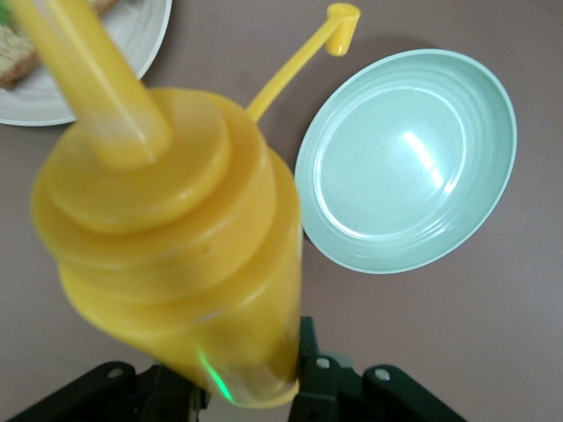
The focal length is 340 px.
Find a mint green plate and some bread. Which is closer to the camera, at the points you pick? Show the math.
Mint green plate: at (405, 160), depth ≈ 30.6 cm
Bread: at (18, 54), depth ≈ 21.1 cm
Comparison: 21.1 < 30.6
Closer: bread
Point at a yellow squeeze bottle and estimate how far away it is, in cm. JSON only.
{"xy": [164, 206], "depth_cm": 5.5}
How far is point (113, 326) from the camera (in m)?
0.06
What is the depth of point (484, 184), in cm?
31.7
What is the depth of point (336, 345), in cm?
40.6
